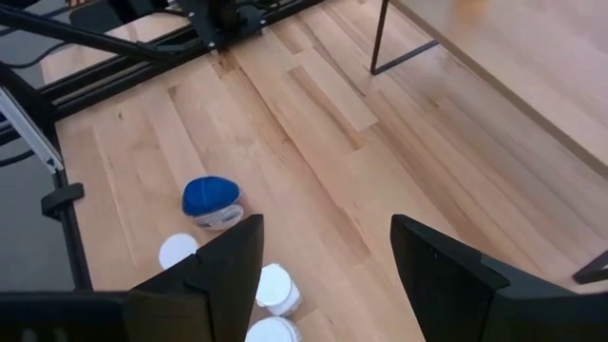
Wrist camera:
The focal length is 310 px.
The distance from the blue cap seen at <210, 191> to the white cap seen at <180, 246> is 7.1 centimeters.
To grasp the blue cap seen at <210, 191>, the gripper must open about 4.0 centimeters.
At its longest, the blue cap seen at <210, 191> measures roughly 6.4 centimeters.
